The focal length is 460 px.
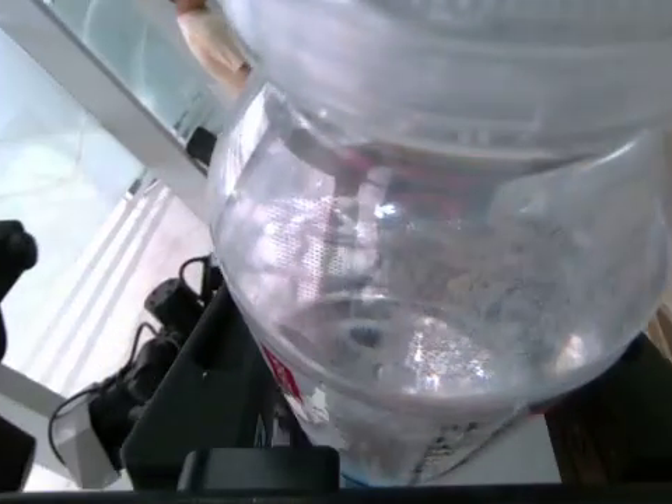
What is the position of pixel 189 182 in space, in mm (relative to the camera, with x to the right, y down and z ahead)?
(-685, -326, 2178)

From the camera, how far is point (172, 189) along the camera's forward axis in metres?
2.195

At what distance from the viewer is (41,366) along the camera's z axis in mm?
1491

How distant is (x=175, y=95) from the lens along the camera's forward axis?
7.624 feet

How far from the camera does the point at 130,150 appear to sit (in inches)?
81.19

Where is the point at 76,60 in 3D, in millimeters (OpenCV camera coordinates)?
(-992, -732, 1782)

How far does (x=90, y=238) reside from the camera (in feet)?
5.933

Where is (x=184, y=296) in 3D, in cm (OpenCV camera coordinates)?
(-19.0, 5.5, 58.1)

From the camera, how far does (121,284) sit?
1813 mm

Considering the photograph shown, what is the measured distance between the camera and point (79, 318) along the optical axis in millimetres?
1641

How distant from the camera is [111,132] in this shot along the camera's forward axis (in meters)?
1.999

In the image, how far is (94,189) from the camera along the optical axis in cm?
190.1
